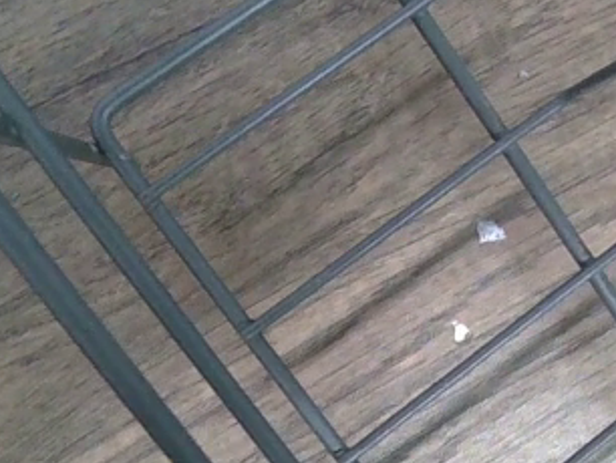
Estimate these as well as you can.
Give me the direct distance from the point at (x=524, y=13) to the point at (x=447, y=222). Give it in cm. 4.8
Tell me the distance from the camera to the point at (x=11, y=77). Give it in cm. 16.8
What is the depth value of the point at (x=147, y=196) (cm)? 16.7
Can you tell how far the point at (x=347, y=419) is from the camera (cm)? 16.9
Find the distance between the point at (x=262, y=403) and the camera. Give it in cm. 16.8
How far is the point at (x=524, y=13) from where the picture was taken (cm)? 17.4
